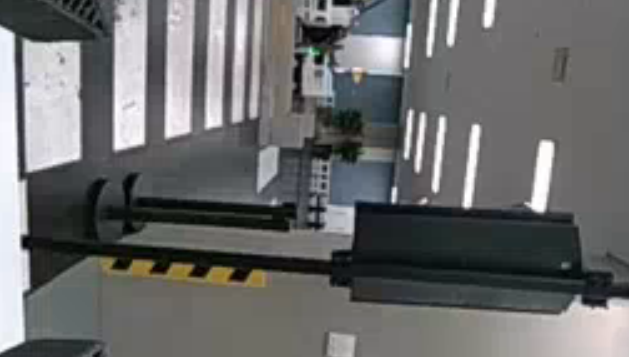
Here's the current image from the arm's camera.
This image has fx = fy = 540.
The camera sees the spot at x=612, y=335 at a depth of 245.9 cm.
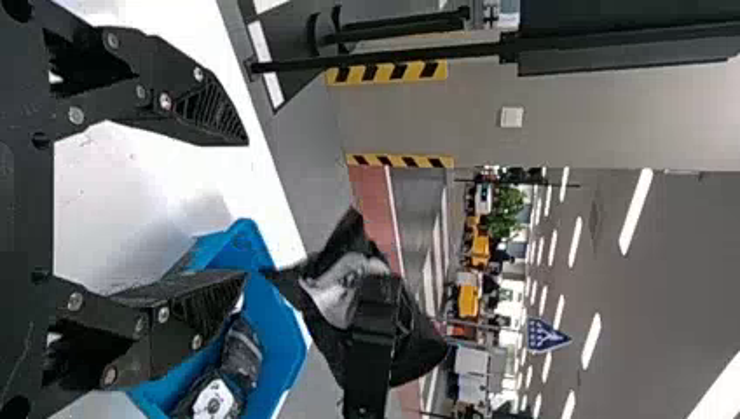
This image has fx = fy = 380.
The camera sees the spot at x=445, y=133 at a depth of 248.2 cm.
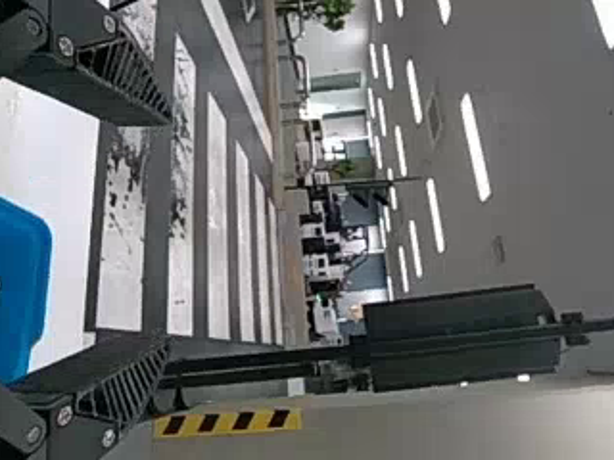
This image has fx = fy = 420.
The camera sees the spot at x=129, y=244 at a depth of 222.6 cm.
